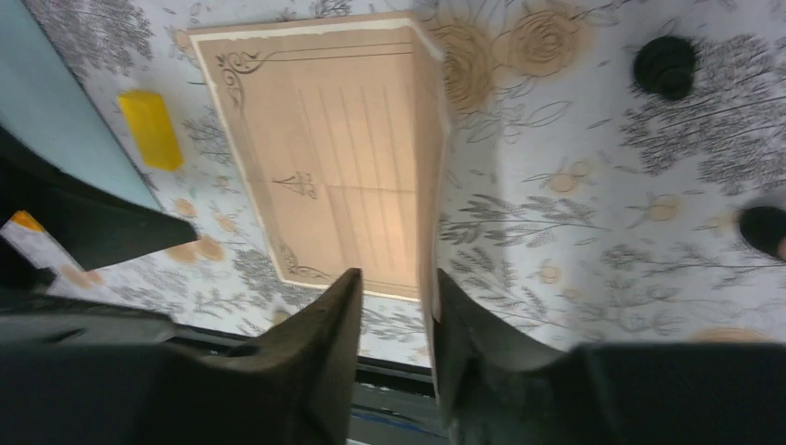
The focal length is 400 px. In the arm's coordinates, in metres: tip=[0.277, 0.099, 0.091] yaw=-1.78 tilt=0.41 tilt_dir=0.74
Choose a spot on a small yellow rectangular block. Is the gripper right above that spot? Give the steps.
Small yellow rectangular block: at (140, 102)
Where the gripper would land: (450, 168)
Error right in the image ≈ -0.194 m
Error up in the image ≈ 0.020 m
Image right, in the arm's axes = (cos(yaw), sin(yaw)) = (cos(-1.78), sin(-1.78)) = (-0.208, -0.978)
Image up, in the arm's axes = (-sin(yaw), cos(yaw)) = (0.978, -0.208)
Move = error right * image right + error up * image up = -0.194 * (-0.208, -0.978) + 0.020 * (0.978, -0.208) = (0.060, 0.186) m
Goal = tip + move = (0.277, 0.099) + (0.060, 0.186) = (0.337, 0.285) m
Length of the move = sqrt(0.060^2 + 0.186^2) = 0.195 m
Lined up (within 0.02 m)? 0.195 >= 0.02, so no
